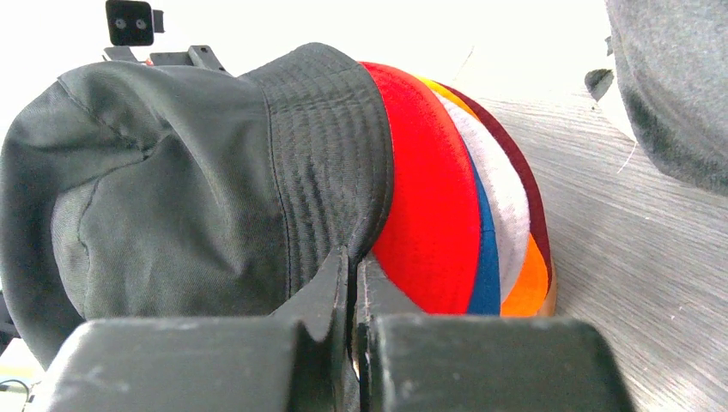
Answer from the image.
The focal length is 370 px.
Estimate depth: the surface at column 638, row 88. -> ~20 centimeters
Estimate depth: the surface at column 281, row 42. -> ~75 centimeters
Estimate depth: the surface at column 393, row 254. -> ~15 centimeters
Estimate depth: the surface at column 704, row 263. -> ~21 centimeters
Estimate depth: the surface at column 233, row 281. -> ~15 centimeters
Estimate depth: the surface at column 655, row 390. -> ~21 centimeters
